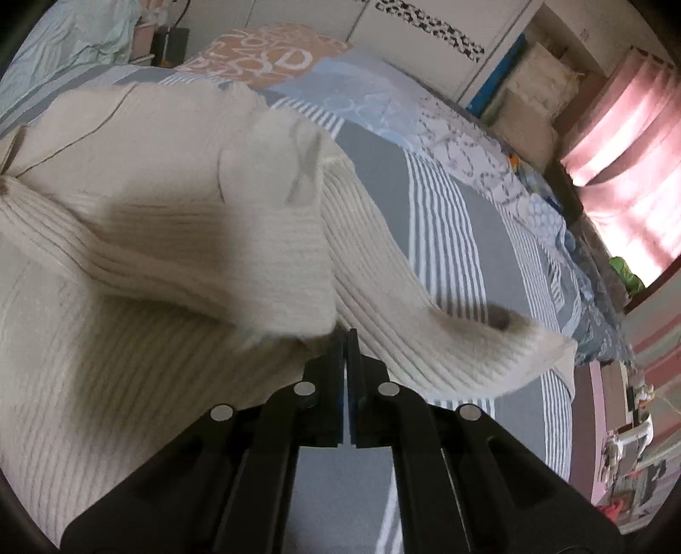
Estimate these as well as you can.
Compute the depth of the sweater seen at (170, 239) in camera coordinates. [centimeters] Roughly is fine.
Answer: 12 centimeters.
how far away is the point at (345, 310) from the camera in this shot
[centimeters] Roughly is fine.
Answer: 14 centimeters.
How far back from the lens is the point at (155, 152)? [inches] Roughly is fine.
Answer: 6 inches.
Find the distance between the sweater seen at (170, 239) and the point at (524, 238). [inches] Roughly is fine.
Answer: 17 inches.
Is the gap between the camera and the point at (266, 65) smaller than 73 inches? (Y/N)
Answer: Y.
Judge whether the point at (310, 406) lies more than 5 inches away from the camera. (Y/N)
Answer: N.
